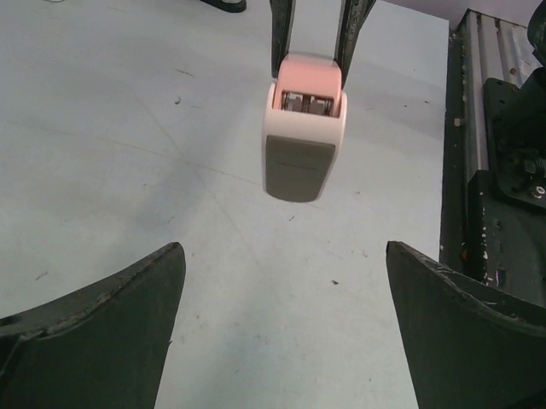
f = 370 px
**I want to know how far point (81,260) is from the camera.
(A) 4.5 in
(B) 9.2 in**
B

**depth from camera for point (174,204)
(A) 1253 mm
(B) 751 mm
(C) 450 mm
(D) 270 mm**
D

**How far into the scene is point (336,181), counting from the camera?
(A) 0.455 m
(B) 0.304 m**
B

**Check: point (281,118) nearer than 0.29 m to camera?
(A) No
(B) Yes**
B

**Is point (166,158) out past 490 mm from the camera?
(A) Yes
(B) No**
B

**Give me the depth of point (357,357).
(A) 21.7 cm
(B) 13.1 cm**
A

